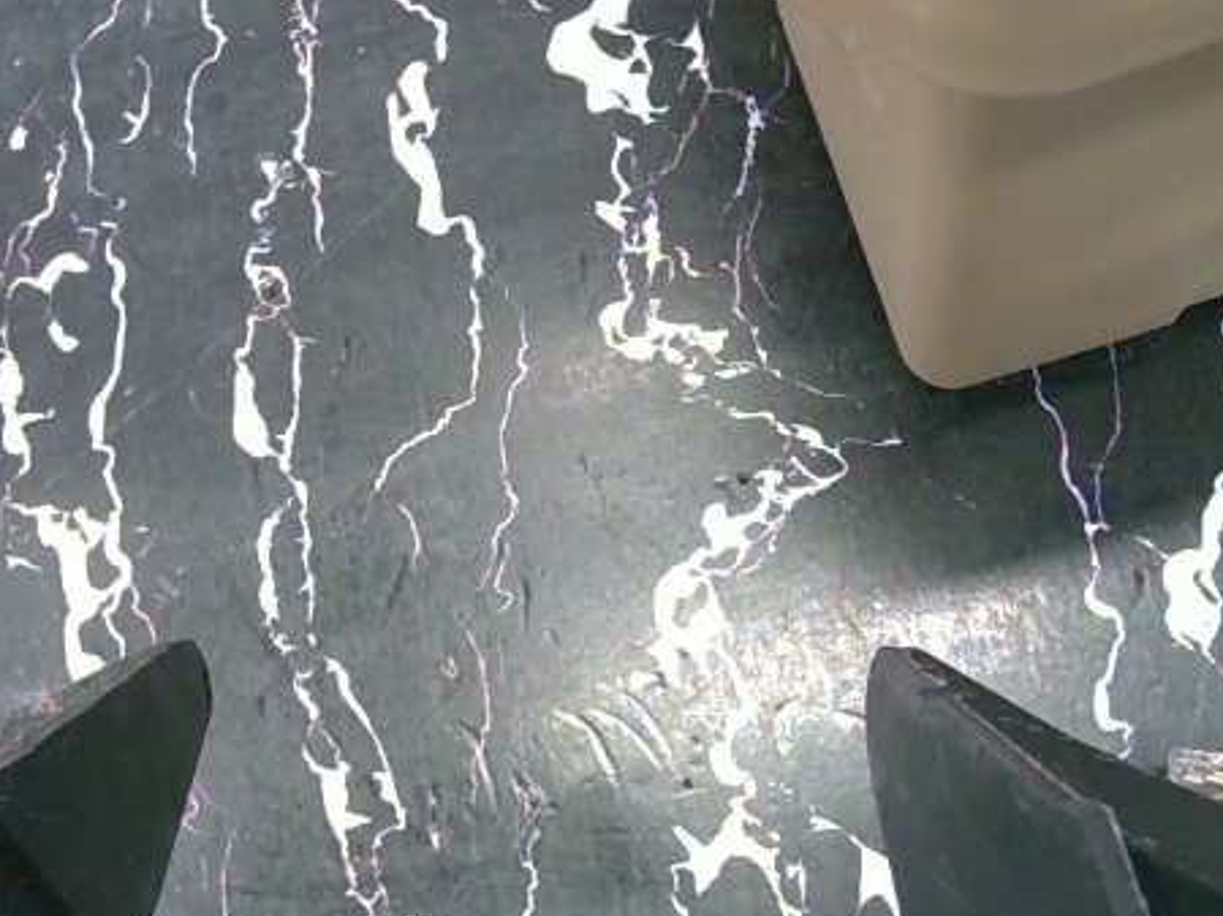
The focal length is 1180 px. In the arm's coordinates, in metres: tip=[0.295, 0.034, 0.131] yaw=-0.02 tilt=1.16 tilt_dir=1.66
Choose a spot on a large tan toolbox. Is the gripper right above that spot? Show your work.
Large tan toolbox: at (1028, 66)
Spot straight below the gripper: (675, 752)
Offset right in the image ≈ 0.061 m
Offset up in the image ≈ 0.049 m
Image right, in the arm's axes = (cos(yaw), sin(yaw)) = (cos(-0.02), sin(-0.02)) = (1.000, -0.020)
Image up, in the arm's axes = (-sin(yaw), cos(yaw)) = (0.020, 1.000)
Move = offset right × image right + offset up × image up = 0.061 × (1.000, -0.020) + 0.049 × (0.020, 1.000) = (0.062, 0.048) m
Goal = tip + move = (0.295, 0.034) + (0.062, 0.048) = (0.357, 0.082) m
Length of the move = √(0.062² + 0.048²) = 0.078 m
Lined up (within 0.02 m)? 0.078 ≥ 0.02, so no
